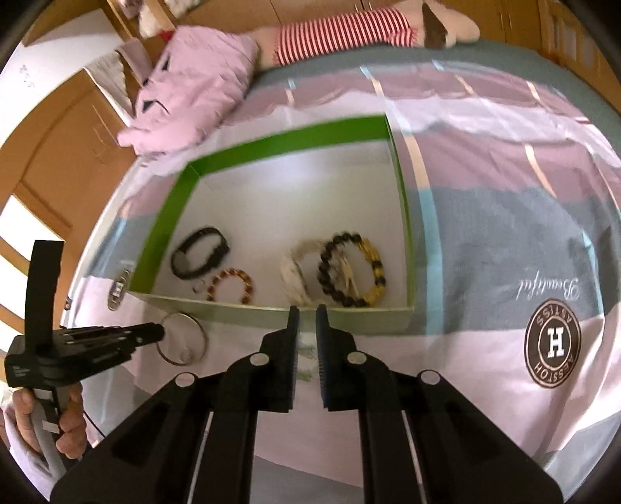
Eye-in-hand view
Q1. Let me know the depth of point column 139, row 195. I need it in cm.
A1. 46.9 centimeters.

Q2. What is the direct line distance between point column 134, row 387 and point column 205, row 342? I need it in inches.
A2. I get 5.9 inches.

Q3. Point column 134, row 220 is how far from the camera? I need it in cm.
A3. That's 43.2 centimeters.

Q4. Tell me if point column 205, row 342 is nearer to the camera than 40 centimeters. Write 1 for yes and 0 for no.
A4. 1

